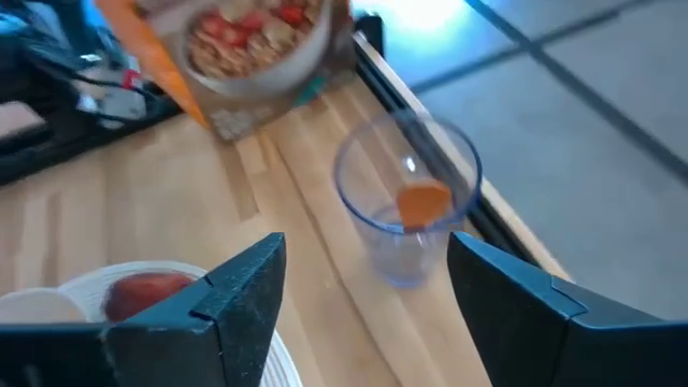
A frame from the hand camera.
I need the depth offset of point (596, 85) relative to point (56, 221), please. Report lengths in cm. Just the number. Answer: 114.9
Does the camera see point (620, 140) at a greater distance than point (425, 151)? Answer: yep
Which sits closer to the camera, point (215, 57) or point (472, 63), in this frame? Answer: point (215, 57)
Report the point-to-point distance between point (425, 151) and point (472, 63). Report lengths in cm. Just the number. Answer: 173.9
What depth would a depth sensor at the camera report for point (130, 266) (cm)? Just the number. Answer: 36.3
How far does point (215, 57) sit from point (596, 85) (cm)? Just the number. Answer: 177.4
